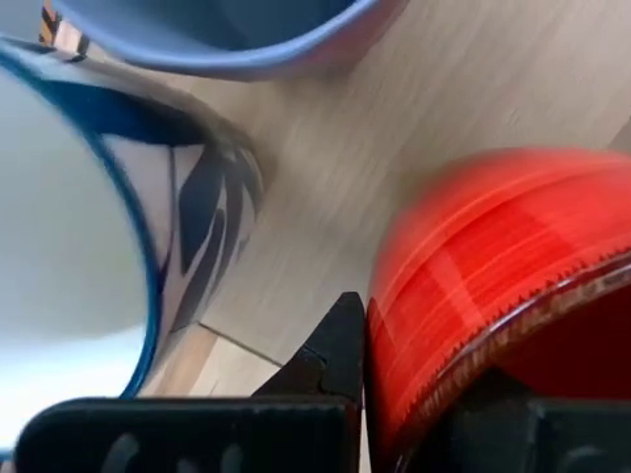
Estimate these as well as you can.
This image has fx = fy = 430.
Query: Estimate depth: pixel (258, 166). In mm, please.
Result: Close to 159 mm.
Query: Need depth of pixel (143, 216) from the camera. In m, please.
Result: 0.072 m, roughly.
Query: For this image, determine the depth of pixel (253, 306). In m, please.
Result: I'd say 0.189 m.
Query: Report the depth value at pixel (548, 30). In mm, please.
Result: About 147 mm from the camera.
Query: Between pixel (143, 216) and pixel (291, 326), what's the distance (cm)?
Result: Somewhere around 12.6 cm.
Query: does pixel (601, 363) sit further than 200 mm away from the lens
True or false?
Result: False
